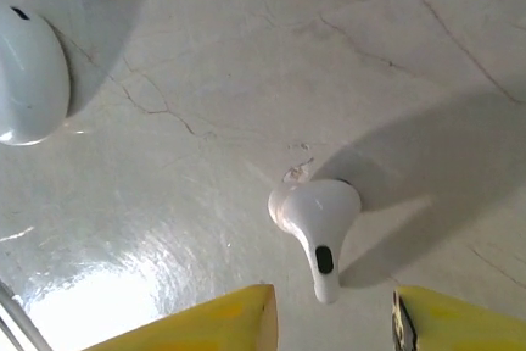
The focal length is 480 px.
which way does the closed white case located at (12, 73) need to move to get to the loose earbud? left or right?
a) left
b) right
b
Considering only down and up in the image, which one backs the gripper off from the loose earbud?
a) up
b) down
b
In the camera image, is the loose earbud up or down from the closed white case located at (12, 73)?
a) down
b) up
a
So if the arm pushes the gripper 200 mm forward, do the fingertips end up past the closed white case located at (12, 73) or not?
a) Yes
b) No
a
Is the loose earbud farther from the camera or closer to it than the closed white case located at (12, 73)?
a) closer
b) farther
a
